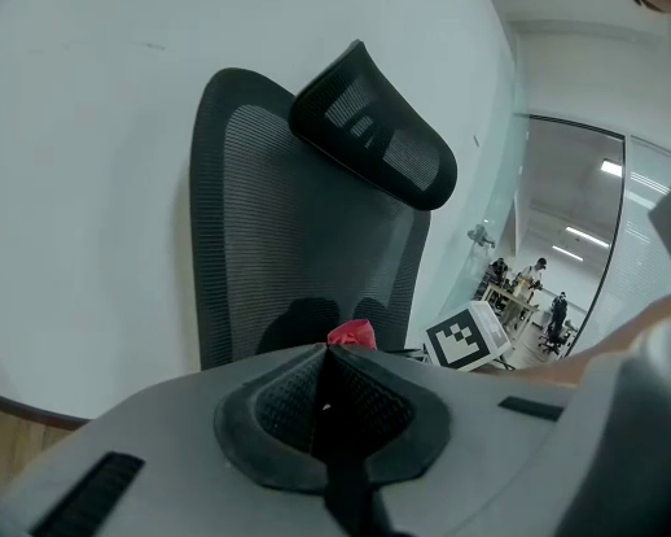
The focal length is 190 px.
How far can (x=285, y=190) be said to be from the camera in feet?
0.760

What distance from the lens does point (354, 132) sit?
226 mm

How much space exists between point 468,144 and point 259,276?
0.943 metres

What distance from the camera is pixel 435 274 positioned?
2.978ft

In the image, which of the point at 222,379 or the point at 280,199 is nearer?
the point at 222,379

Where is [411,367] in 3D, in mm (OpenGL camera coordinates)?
(35, -46, -83)

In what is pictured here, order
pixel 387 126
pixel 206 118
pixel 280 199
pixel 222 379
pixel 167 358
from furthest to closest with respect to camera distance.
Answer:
pixel 167 358 > pixel 387 126 > pixel 280 199 > pixel 206 118 > pixel 222 379

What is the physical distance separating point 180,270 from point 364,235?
32.4 cm

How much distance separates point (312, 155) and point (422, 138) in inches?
8.97

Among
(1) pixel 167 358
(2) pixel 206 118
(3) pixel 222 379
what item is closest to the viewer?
(3) pixel 222 379

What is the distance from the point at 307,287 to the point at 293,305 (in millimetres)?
33

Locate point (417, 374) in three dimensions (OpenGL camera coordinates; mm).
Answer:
(36, -46, -77)

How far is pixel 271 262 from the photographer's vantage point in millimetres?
238

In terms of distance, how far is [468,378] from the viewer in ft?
0.225

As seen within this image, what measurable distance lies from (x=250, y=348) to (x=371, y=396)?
0.652 feet

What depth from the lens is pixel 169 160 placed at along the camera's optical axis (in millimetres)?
203

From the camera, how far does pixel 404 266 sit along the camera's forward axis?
44.3 centimetres

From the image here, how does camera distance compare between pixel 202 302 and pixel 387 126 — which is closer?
pixel 202 302

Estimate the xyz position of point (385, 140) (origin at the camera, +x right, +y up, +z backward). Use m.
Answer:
(0.081, 0.200, -0.267)

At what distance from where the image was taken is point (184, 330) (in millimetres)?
315

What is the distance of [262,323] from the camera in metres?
0.236

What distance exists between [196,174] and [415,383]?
0.233m
